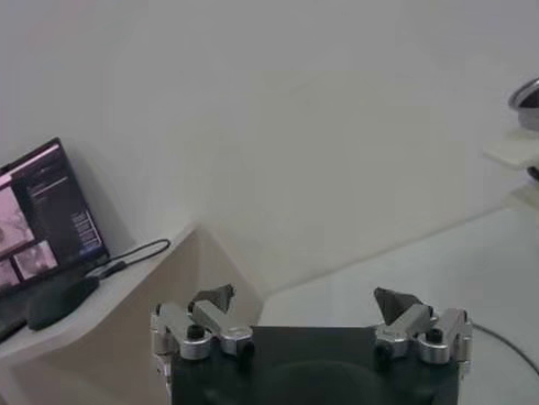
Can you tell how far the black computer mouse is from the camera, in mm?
455
